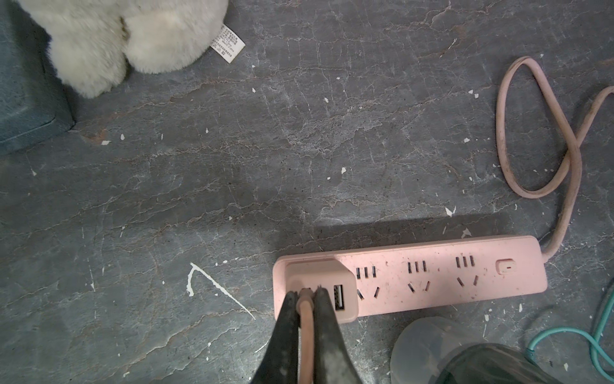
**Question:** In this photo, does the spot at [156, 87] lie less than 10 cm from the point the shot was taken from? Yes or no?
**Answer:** no

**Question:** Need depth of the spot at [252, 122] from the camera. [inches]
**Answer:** Approximately 8.1 in.

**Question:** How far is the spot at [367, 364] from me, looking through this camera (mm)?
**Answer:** I'd say 182 mm.

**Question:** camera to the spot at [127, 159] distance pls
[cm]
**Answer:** About 19.0 cm from the camera.

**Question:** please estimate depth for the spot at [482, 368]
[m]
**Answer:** Roughly 0.122 m.

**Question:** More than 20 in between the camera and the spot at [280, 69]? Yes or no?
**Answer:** no

